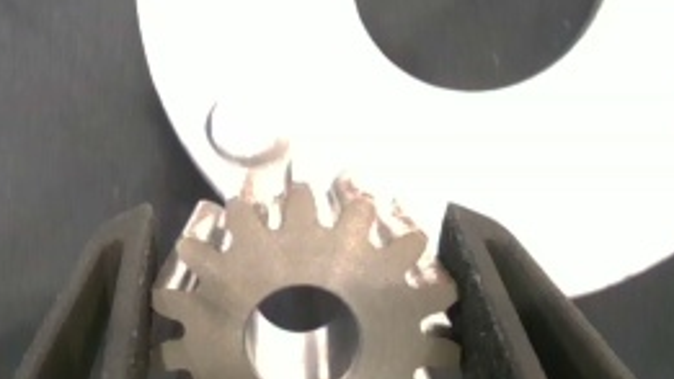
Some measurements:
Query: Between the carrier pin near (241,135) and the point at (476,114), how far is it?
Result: 0.052 meters
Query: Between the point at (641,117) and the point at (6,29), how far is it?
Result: 0.131 meters
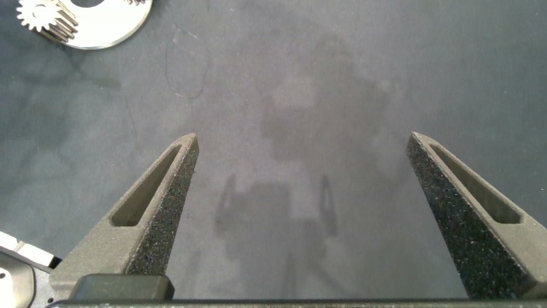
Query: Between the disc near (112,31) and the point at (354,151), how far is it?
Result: 0.296 meters
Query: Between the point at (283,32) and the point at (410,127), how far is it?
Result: 0.182 meters
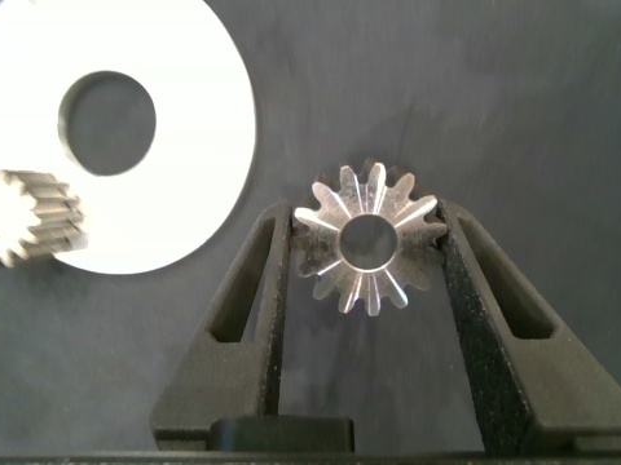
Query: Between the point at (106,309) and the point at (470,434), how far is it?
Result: 0.187 meters
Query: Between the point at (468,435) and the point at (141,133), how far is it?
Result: 0.210 meters
